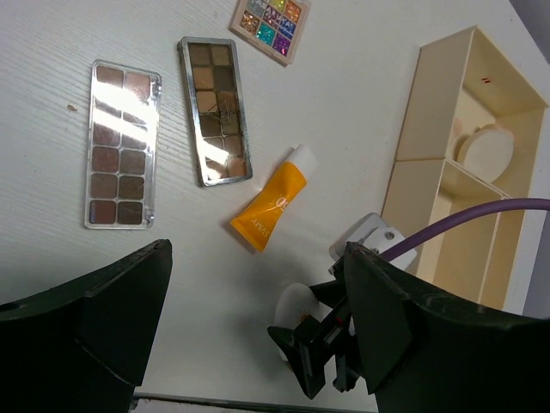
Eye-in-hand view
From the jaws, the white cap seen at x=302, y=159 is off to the right as seen in the photo.
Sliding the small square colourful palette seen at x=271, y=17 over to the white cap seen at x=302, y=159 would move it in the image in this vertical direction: down.
